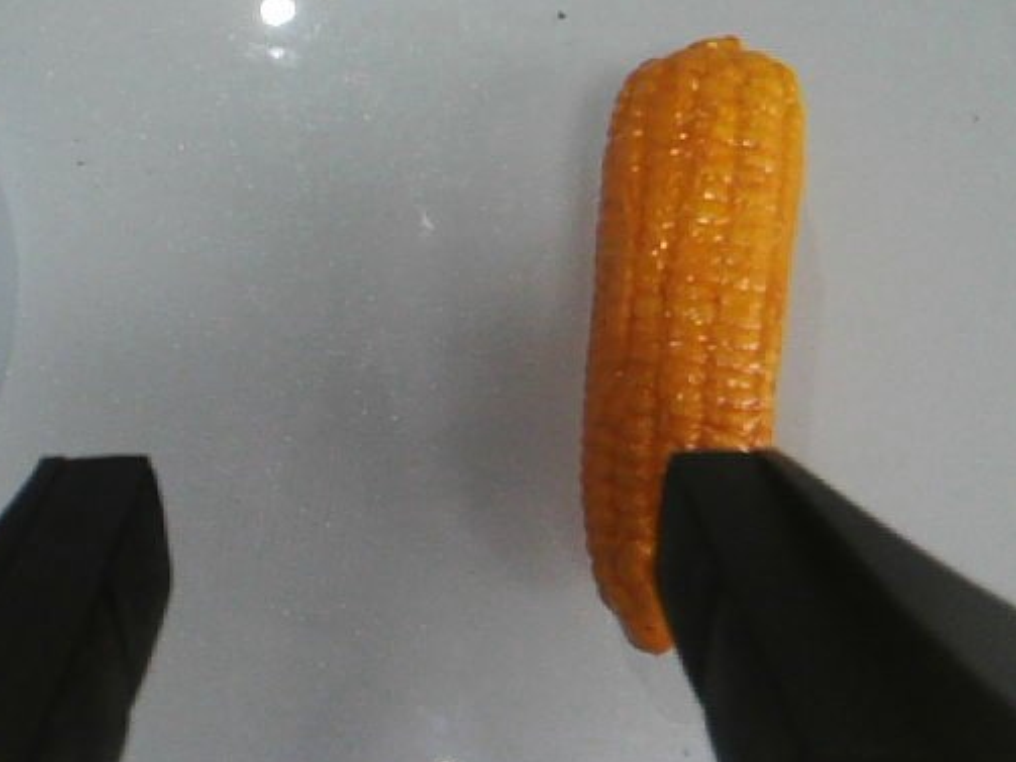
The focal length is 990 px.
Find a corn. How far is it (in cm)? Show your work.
Position in the image: (701, 178)
Endpoints: (591, 336), (778, 351)
Apparent span = sqrt((778 - 591)**2 + (351 - 336)**2) = 188 px
True span ~ 3.9 cm
Distance from the camera = focal length * true span / apparent span = 990 * 3.9 / 188 = 20.5 cm
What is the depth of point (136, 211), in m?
0.277
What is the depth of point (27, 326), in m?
0.272
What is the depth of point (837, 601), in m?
0.085
